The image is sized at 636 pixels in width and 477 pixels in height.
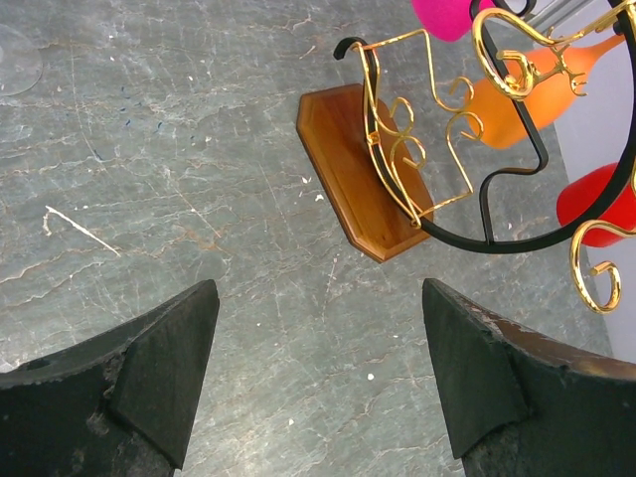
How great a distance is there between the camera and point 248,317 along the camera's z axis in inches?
14.55

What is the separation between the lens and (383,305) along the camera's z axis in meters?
0.441

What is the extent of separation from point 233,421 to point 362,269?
20.3cm

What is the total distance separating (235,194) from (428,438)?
339 mm

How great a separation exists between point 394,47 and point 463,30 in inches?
6.33

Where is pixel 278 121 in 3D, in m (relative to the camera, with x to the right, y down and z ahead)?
(-0.051, -0.131, 0.436)

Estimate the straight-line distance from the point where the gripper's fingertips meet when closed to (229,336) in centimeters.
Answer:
23.6

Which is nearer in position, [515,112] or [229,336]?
[229,336]

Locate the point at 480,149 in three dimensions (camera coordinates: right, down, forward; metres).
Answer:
(0.237, -0.134, 0.586)

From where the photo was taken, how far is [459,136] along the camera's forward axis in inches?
22.47

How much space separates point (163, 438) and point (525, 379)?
0.089 metres

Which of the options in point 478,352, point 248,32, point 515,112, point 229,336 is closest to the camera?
point 478,352

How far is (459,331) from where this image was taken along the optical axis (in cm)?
10.5

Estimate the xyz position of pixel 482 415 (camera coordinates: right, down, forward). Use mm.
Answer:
(37, 42, 90)

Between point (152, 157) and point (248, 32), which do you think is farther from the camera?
point (248, 32)

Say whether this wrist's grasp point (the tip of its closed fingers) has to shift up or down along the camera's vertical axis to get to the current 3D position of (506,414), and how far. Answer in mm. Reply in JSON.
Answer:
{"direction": "down", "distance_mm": 17}

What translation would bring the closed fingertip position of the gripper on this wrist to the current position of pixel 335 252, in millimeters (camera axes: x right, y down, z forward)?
(15, -3, 280)

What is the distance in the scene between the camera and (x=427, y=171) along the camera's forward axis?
52.3 centimetres

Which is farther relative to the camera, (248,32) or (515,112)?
(248,32)

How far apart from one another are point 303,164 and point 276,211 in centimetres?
6.7

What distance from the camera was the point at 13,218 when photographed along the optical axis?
0.999ft

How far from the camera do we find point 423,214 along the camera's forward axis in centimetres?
44.7

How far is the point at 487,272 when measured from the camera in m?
0.529

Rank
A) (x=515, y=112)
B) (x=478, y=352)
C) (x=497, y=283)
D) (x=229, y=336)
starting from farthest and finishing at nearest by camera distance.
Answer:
(x=497, y=283) → (x=515, y=112) → (x=229, y=336) → (x=478, y=352)

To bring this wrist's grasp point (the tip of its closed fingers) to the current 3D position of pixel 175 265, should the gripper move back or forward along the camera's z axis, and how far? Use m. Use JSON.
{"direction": "forward", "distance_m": 0.202}

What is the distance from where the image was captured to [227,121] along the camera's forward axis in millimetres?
407

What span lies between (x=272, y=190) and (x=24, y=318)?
24.0cm
